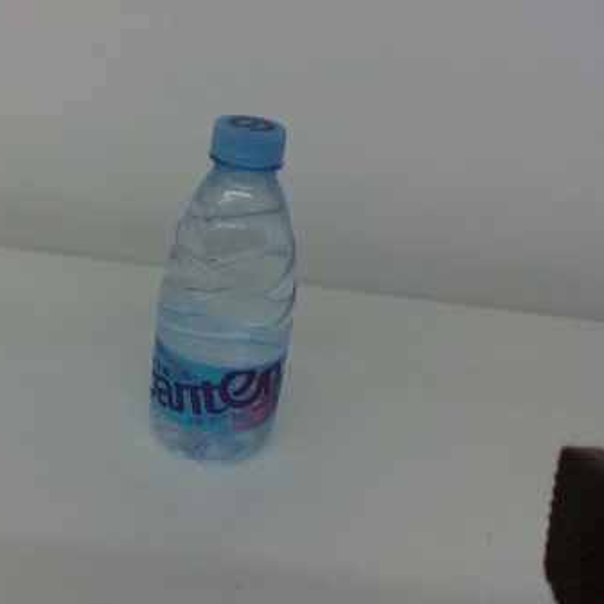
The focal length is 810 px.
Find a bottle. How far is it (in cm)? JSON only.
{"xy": [229, 281], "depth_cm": 34.4}
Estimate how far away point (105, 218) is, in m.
0.649
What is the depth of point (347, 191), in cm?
63.2
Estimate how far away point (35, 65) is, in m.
0.590
